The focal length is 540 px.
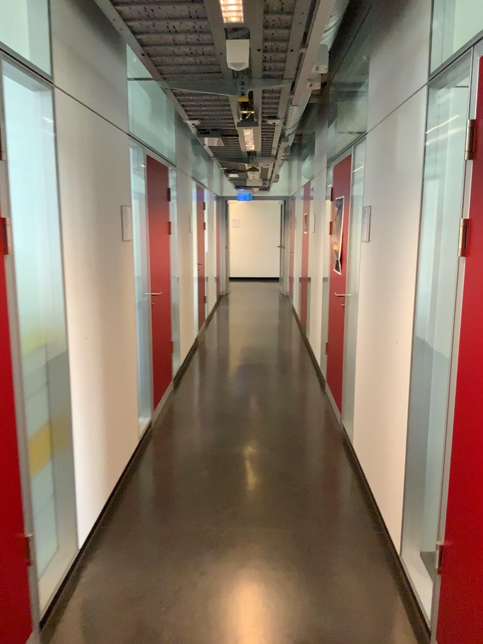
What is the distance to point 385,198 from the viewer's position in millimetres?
2801

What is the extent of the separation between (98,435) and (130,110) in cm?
201

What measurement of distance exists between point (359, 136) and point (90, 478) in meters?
2.64

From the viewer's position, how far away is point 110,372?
3.15 metres

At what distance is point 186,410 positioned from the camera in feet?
15.3

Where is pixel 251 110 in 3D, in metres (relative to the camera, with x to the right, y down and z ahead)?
(0.07, -1.21, 3.17)

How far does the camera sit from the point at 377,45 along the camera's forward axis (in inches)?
120

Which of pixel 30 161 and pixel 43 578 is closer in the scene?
pixel 30 161

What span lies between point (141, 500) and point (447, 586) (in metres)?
1.86

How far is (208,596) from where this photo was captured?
2.32 metres

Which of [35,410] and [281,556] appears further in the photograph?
[281,556]

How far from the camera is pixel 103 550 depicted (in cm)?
265

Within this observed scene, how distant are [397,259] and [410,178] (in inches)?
14.5

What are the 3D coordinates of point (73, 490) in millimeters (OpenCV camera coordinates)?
(-790, 828, 2527)

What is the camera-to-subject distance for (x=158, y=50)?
2.27m

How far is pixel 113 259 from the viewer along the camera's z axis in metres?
3.12

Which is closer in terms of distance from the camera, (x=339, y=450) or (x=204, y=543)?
(x=204, y=543)

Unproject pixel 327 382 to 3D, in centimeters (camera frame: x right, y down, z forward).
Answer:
(80, 62, 494)

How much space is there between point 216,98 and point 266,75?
597mm

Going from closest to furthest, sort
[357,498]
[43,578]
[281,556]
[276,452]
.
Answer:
1. [43,578]
2. [281,556]
3. [357,498]
4. [276,452]

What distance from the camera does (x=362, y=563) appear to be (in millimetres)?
2551

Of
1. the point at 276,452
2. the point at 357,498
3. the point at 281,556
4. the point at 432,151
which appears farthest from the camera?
the point at 276,452

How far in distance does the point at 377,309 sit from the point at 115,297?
1.52m
